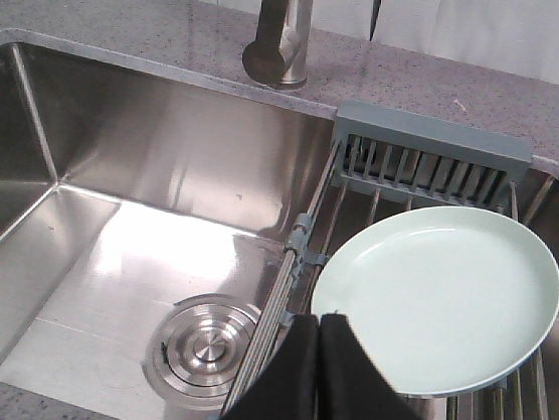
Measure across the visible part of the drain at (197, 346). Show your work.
Physical size ≈ 12.9 cm
Endpoints: (174, 403), (219, 294)
Size in pixels = √((219 − 174)² + (403 − 294)²) = 118 px
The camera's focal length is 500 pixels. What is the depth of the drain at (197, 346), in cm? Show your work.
Distance = focal length × physical size ÷ size in pixels = 500 × 12.9 ÷ 118 = 54.7 cm
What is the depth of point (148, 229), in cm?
63.2
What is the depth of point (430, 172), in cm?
52.2
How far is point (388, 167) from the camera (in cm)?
52.8
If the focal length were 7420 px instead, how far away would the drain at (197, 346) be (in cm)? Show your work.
Distance = focal length × physical size ÷ size in pixels = 7420 × 12.9 ÷ 118 = 811.2 cm
